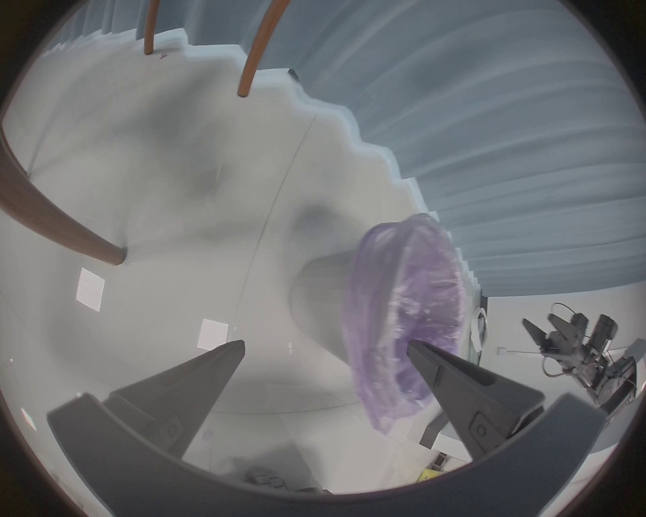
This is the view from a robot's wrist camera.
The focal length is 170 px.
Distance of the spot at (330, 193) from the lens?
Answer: 15.4 inches.
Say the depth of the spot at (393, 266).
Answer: 5.0 inches.
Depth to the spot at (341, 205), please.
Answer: 16.1 inches.
